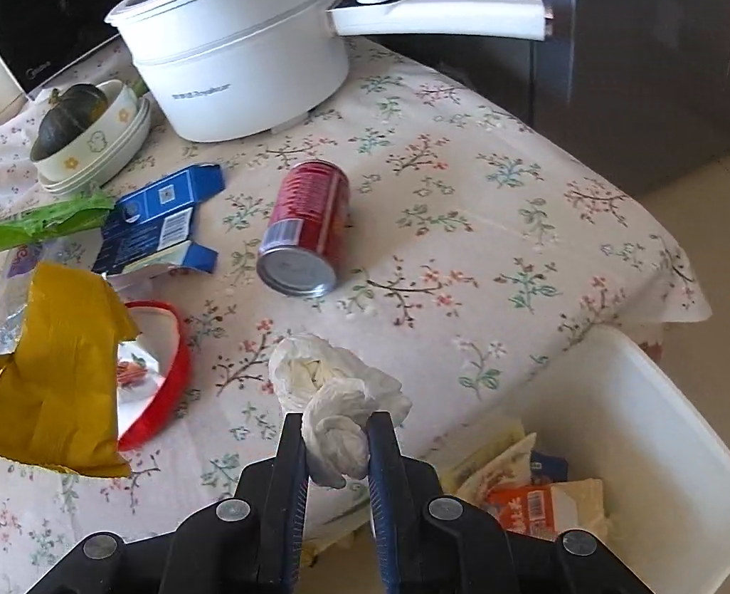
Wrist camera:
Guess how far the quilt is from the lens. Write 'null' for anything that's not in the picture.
null

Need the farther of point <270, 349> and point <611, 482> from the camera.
point <611, 482>

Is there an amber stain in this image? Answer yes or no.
no

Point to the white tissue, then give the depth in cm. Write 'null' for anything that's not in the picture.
<336, 434>, 10.9 cm

